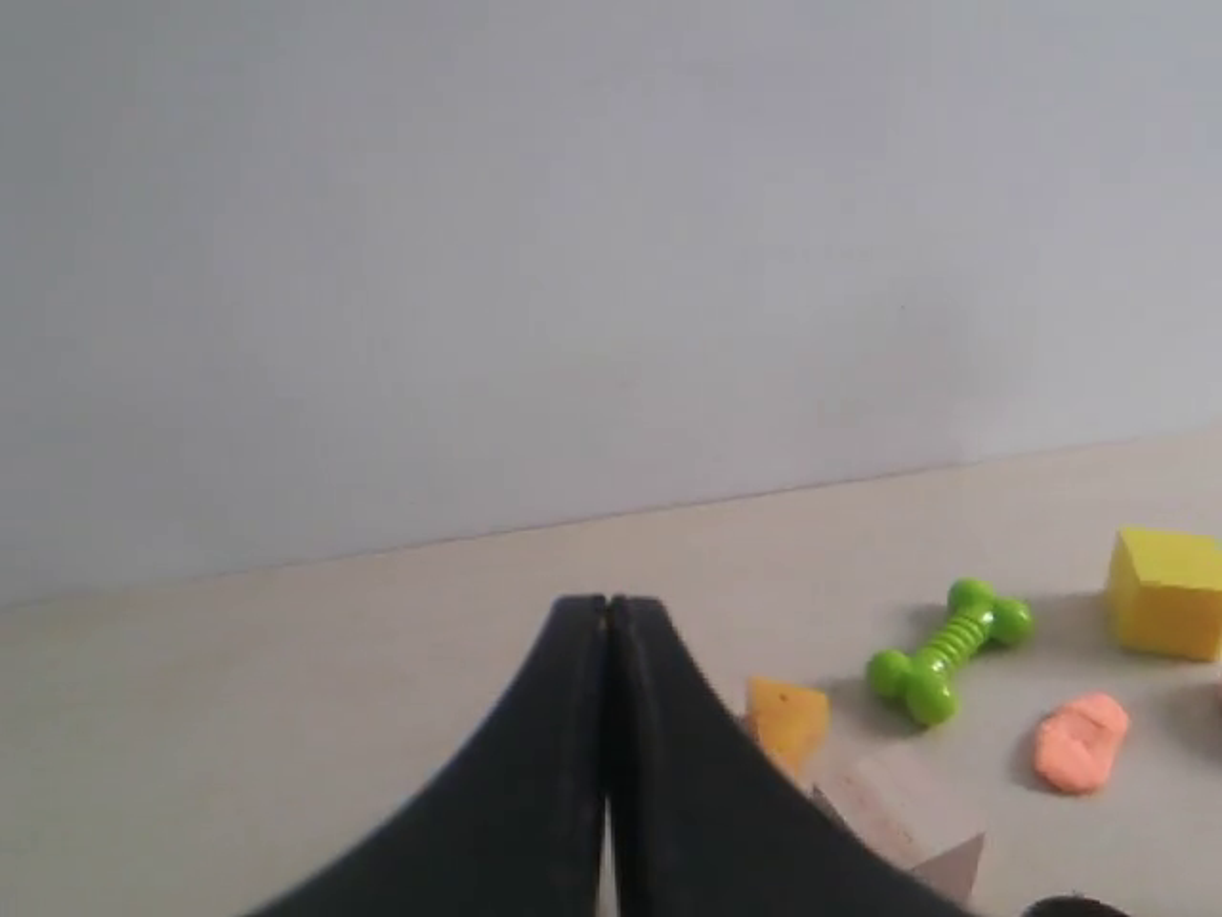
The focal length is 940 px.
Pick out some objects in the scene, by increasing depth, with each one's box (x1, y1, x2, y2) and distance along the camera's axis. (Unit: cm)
1. orange block: [747, 676, 831, 781]; 55.3 cm
2. yellow cube: [1107, 527, 1222, 661]; 62.4 cm
3. green dumbbell toy: [867, 579, 1033, 726]; 63.7 cm

